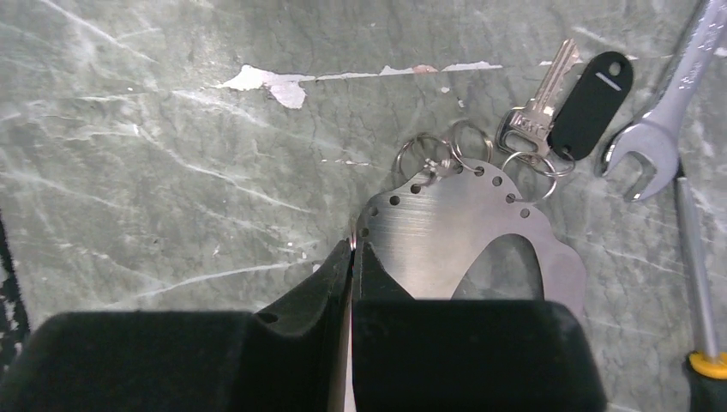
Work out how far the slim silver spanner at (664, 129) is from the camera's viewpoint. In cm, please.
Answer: 15.7 centimeters
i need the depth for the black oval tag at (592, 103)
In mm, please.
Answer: 156 millimeters
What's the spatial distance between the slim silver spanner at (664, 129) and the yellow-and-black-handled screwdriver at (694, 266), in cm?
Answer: 6.8 centimeters
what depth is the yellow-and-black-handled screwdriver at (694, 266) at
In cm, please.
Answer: 17.2 centimeters
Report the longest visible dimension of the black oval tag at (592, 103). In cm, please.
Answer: 4.9 centimeters
